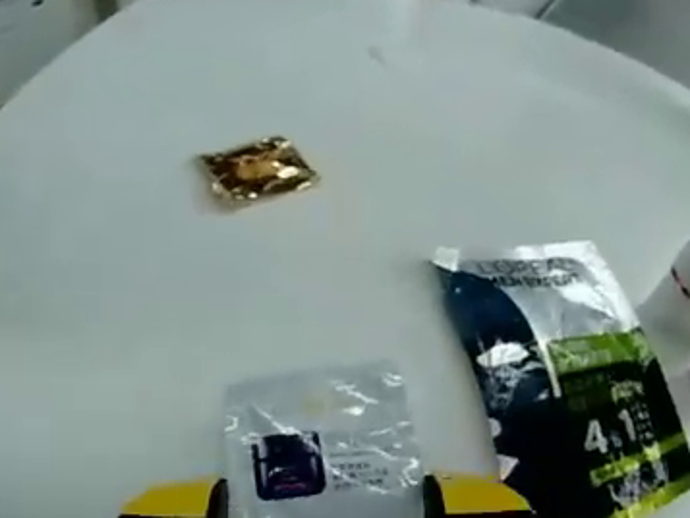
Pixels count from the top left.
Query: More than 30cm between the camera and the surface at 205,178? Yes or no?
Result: no
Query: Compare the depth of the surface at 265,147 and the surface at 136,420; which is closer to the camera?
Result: surface at 136,420
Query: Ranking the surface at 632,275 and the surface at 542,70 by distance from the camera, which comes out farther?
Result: surface at 542,70
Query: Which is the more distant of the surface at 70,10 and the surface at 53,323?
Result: surface at 70,10
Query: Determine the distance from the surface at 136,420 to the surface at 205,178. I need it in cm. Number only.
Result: 15.5
